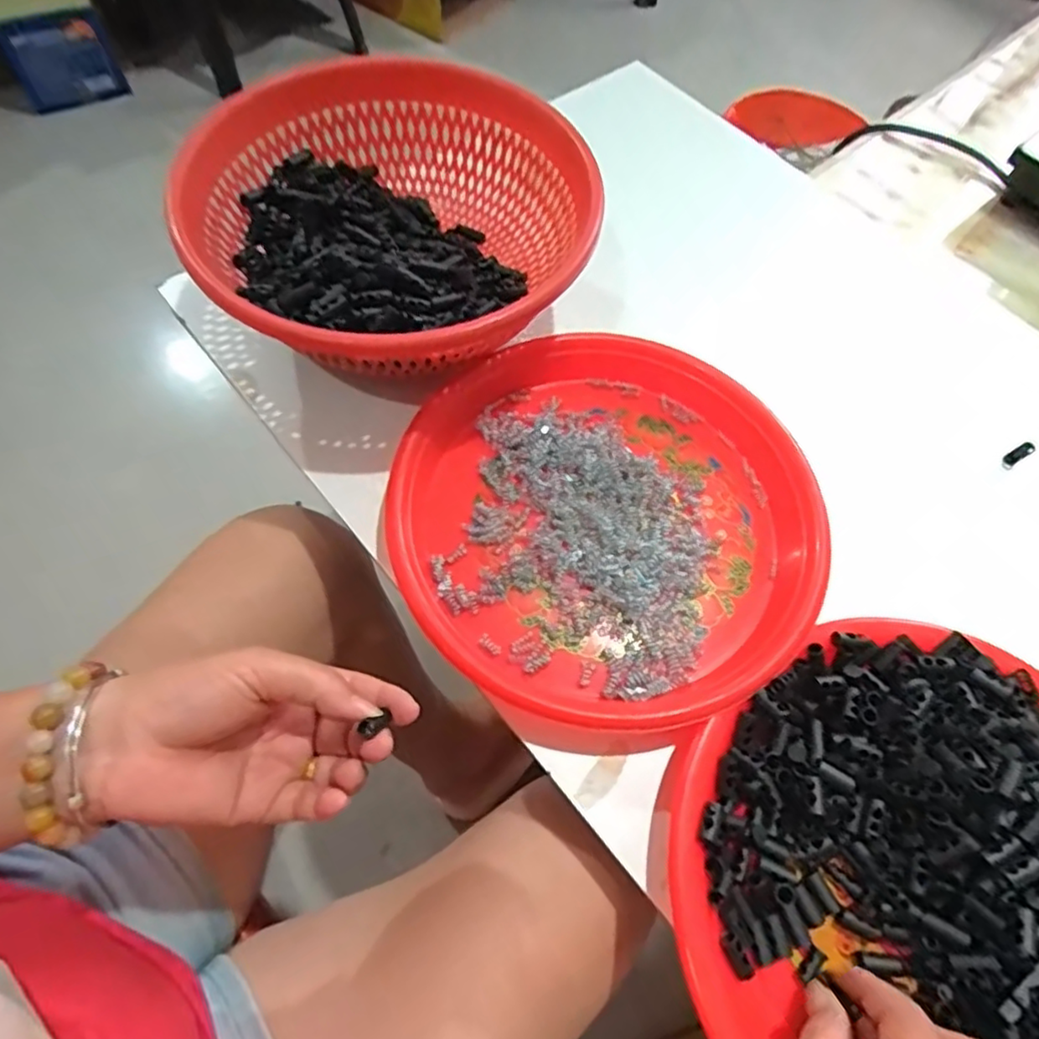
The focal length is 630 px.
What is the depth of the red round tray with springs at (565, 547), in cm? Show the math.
Edges: (384, 542), (830, 542)
Real span ≈ 27.1 cm
Span in pixels = 830 - 384 = 446 px
Distance from the camera = focal length * real span / span in pixels = 630 * 27.1 / 446 = 38.3 cm
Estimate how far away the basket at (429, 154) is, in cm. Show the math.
Edges: (166, 216), (602, 216)
Real span ≈ 29.4 cm
Span in pixels = 602 - 166 = 436 px
Distance from the camera = focal length * real span / span in pixels = 630 * 29.4 / 436 = 42.5 cm
